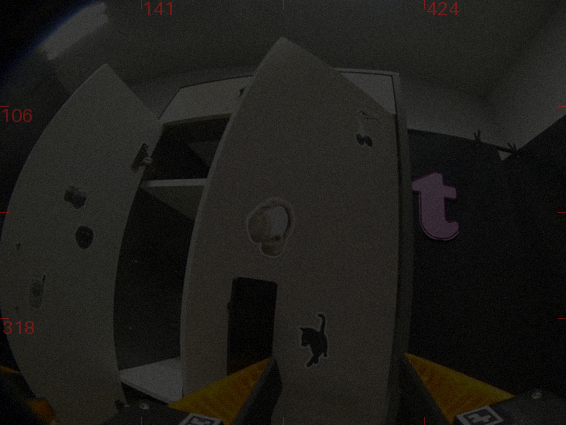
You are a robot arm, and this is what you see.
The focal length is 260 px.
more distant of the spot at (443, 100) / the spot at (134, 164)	The spot at (443, 100).
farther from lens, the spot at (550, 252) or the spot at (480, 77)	The spot at (480, 77).
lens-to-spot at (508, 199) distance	66 centimetres.
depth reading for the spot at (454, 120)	136 centimetres.
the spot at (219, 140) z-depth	58 centimetres.
